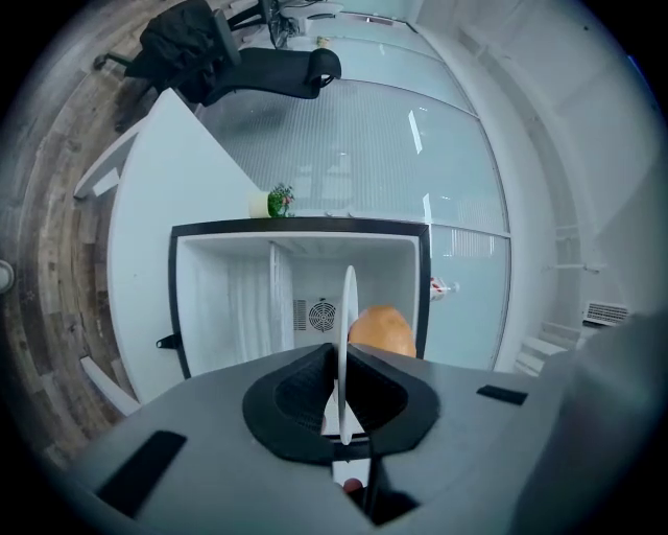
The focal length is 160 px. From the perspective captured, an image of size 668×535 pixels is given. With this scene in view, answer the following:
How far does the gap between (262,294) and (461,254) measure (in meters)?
0.982

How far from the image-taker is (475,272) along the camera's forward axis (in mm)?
752

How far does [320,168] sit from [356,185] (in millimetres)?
200

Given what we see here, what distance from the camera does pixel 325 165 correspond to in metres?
0.721

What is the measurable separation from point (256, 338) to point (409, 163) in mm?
1048

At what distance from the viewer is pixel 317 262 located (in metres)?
0.425

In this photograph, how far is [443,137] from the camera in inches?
28.97

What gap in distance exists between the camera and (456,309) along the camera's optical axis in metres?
0.750

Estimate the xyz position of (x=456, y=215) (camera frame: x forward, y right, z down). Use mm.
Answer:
(742, 687, -287)

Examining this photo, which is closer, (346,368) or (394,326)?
(346,368)

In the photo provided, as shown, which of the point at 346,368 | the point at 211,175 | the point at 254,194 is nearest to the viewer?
the point at 346,368

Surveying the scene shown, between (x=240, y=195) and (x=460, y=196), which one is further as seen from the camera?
(x=460, y=196)

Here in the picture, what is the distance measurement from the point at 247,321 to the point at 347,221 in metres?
0.369

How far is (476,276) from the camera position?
2.469ft

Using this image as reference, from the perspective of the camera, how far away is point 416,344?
23.2 cm

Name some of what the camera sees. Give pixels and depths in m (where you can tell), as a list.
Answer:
- bun (382,329): 0.122 m
- plate (346,303)

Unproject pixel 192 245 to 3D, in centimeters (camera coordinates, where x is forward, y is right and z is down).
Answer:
(21.9, -25.0, -3.7)

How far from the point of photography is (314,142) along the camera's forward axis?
2.359 ft
